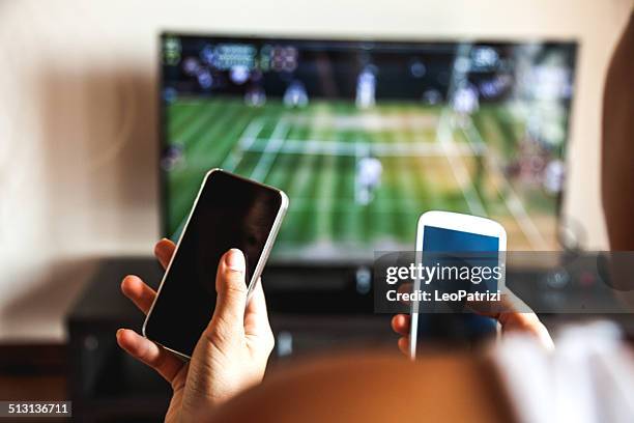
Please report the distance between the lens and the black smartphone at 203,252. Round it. The black smartphone at 203,252 has a depth from the camera of 32 in.
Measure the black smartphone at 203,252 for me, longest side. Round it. The estimate for the length of the black smartphone at 203,252 is 5 in.
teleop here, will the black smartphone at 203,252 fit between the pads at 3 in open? yes
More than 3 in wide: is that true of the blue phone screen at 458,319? no
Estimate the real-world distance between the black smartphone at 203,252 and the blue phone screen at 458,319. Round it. In the real scene, the black smartphone at 203,252 and the blue phone screen at 458,319 are separated by 7 in, point to point.
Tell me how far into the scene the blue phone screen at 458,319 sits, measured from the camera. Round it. From the viewpoint of this photo, the blue phone screen at 458,319 is 30 in away.
